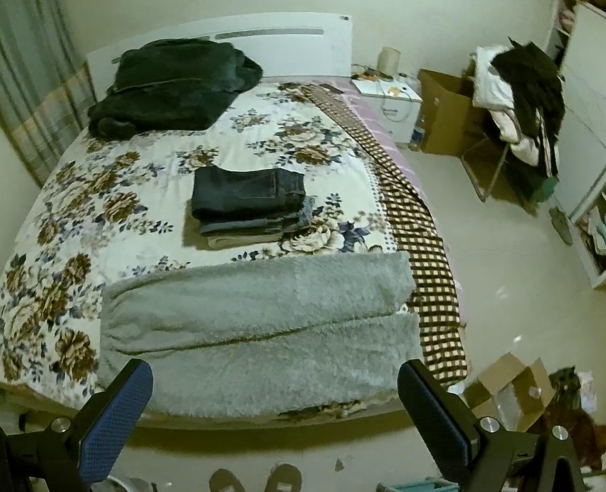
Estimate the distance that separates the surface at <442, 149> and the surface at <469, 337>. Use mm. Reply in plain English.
The distance separating the surface at <442, 149> and the surface at <469, 337> is roughly 1504 millimeters.

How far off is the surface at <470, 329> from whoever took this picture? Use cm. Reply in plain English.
From the viewpoint of this photo, the surface at <470, 329> is 134.5 centimeters away.

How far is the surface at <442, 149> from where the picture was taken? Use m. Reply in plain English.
The depth of the surface at <442, 149> is 2.118 meters.

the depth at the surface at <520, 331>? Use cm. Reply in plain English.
The range from the camera to the surface at <520, 331> is 134.9 centimeters.

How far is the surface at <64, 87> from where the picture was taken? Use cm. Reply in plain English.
The distance from the camera to the surface at <64, 87> is 122.3 centimeters.

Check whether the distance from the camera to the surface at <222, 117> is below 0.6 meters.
no

